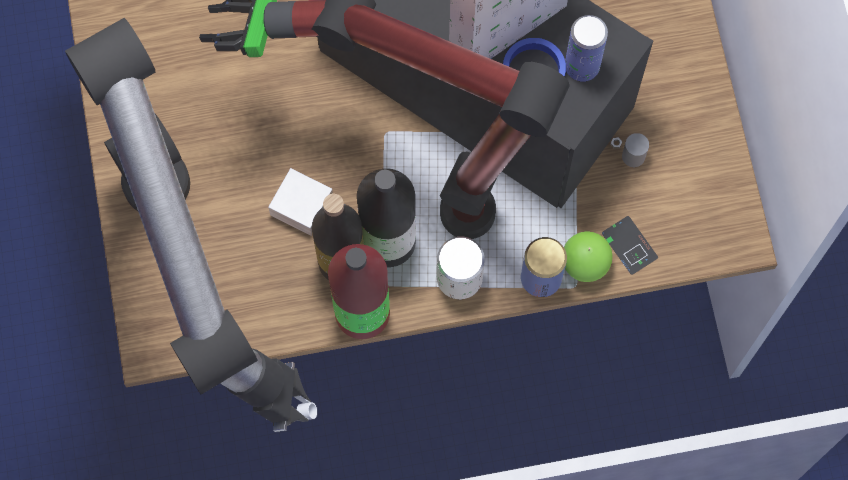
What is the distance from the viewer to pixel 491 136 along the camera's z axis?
8.914 feet

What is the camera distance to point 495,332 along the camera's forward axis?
155.13 inches

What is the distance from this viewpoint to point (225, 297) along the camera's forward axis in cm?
311.4

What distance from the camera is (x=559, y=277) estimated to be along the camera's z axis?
302.9cm

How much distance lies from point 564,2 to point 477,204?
332 millimetres

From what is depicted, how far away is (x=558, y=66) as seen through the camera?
114.76 inches

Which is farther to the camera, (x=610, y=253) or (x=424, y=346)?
(x=424, y=346)

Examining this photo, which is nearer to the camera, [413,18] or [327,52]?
[413,18]

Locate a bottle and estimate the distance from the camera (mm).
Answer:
(359,291), 2857 mm

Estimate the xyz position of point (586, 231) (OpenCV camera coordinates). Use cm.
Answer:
(25.8, -1.3, 308.9)

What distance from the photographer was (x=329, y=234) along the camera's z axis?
9.568 ft

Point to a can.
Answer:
(543, 266)

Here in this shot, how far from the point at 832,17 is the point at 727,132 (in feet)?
1.607

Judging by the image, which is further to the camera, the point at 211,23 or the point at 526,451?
the point at 526,451

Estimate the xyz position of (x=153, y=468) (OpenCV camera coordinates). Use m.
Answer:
(-0.536, 0.452, 3.860)

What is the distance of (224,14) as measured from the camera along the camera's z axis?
3256mm

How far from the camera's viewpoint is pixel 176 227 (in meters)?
2.590

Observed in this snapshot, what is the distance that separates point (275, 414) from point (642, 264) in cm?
71.5

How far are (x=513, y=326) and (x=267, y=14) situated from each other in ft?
4.280
